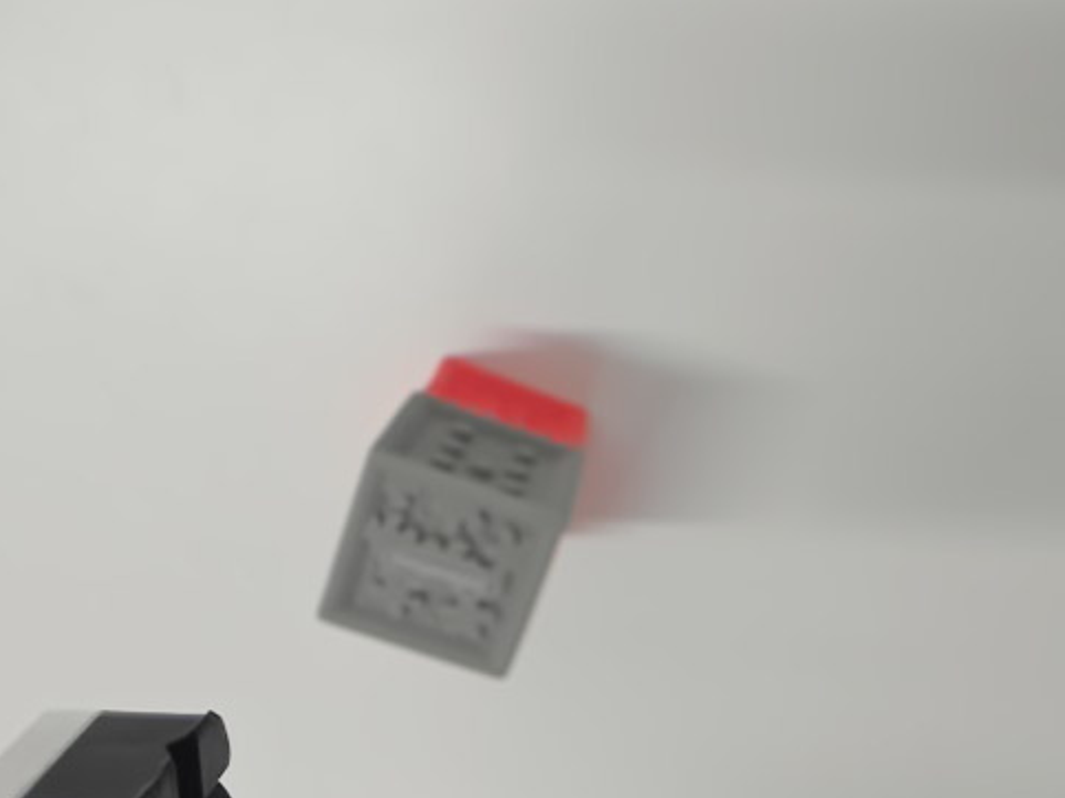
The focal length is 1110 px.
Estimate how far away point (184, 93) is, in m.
0.36
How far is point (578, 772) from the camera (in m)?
0.45
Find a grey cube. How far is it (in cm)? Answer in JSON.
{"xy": [464, 501], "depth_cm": 30.1}
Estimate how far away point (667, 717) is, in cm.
44.2
